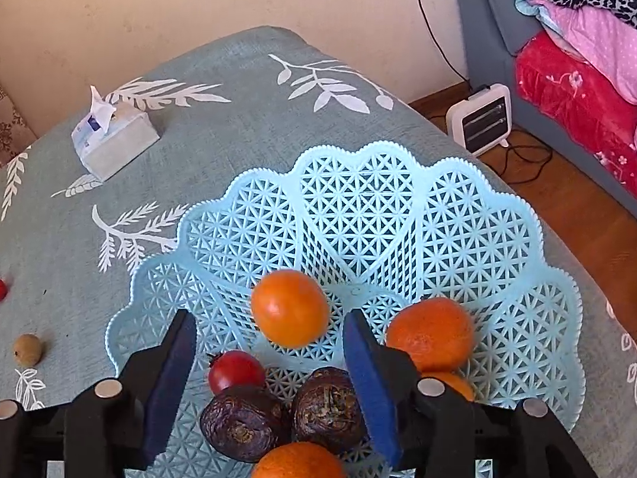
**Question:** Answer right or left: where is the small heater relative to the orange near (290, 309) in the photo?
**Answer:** right

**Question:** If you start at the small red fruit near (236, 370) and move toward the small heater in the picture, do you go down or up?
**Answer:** up

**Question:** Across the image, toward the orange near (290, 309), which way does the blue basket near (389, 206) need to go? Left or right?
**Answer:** left

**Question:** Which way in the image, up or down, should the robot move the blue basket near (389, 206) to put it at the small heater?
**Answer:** up

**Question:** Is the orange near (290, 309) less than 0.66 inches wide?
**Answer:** No.

